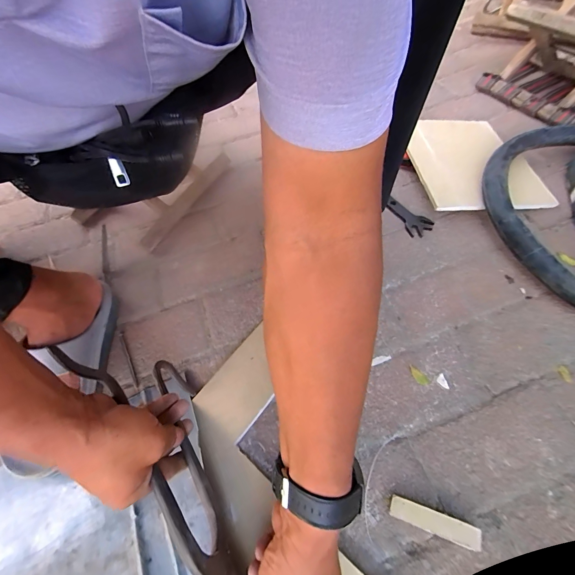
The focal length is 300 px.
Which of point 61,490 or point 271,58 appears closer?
point 271,58

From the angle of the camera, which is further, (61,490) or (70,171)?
(61,490)

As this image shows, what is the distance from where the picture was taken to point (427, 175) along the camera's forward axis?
1.886 feet

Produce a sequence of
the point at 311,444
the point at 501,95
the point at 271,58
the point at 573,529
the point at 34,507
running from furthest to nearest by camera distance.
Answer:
the point at 501,95 → the point at 34,507 → the point at 573,529 → the point at 311,444 → the point at 271,58

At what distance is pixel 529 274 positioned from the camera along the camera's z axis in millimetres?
482

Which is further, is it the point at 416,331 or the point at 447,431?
the point at 416,331

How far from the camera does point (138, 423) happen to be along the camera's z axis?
259 mm

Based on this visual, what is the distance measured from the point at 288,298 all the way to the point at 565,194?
669 mm

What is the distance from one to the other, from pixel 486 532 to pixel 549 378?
0.704 feet

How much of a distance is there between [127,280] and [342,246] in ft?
1.578

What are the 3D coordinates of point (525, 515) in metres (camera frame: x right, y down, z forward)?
(0.265, 0.254, 0.340)

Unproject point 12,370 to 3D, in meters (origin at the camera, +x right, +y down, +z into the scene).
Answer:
(-0.194, 0.059, 0.215)

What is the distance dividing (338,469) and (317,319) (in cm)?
11.3

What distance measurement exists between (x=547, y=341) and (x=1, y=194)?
109.3 centimetres

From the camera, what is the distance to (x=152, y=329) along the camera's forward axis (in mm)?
494

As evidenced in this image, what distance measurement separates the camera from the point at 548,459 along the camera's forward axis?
0.366 m

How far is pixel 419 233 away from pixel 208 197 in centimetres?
43.4

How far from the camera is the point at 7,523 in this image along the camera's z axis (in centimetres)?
36.4

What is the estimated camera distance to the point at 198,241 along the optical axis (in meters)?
0.591

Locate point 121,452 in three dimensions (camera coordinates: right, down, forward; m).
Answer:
(-0.133, 0.132, 0.243)

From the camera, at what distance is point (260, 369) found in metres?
0.433

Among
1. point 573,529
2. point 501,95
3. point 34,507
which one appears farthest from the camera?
point 501,95

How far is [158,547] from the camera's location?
0.325 meters
